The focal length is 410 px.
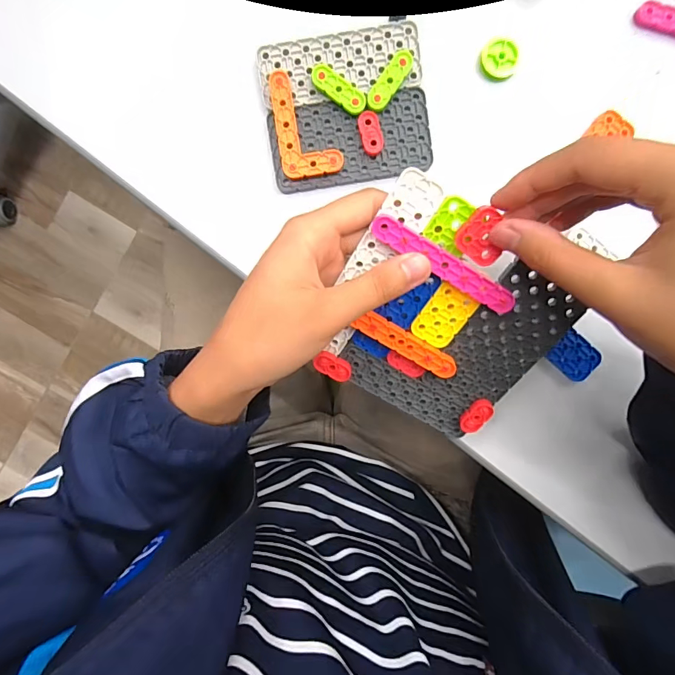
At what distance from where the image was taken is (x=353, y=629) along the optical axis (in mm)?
207

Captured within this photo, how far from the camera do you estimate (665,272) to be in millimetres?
152

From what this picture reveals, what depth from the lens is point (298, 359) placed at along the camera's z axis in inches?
7.93

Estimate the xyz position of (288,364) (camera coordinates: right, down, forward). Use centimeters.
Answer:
(-2.4, 1.3, 20.2)

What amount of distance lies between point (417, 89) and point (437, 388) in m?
0.187

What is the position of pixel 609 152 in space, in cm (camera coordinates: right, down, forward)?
(10.5, -7.1, 15.8)

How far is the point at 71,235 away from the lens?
86.3cm

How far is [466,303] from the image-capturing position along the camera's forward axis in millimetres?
231

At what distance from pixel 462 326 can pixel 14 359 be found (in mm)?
1022

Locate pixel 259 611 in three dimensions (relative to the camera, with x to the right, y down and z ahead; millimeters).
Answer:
(-36, 126, 190)

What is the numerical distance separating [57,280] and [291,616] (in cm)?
93.0

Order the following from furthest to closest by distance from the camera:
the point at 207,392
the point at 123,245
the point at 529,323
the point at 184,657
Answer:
the point at 123,245, the point at 529,323, the point at 207,392, the point at 184,657

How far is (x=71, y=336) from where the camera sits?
2.949 ft

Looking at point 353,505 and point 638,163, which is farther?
point 353,505

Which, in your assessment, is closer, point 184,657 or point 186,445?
point 184,657

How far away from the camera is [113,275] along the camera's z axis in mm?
880

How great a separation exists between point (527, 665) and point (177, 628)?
146 millimetres

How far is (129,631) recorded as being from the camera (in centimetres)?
13.7

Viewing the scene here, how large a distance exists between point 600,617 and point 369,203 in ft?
0.982

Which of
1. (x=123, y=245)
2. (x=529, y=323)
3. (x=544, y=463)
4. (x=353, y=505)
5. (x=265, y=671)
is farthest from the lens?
(x=123, y=245)

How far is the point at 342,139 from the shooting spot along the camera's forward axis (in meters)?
0.258

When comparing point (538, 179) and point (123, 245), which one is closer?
point (538, 179)

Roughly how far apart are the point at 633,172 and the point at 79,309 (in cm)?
99.0
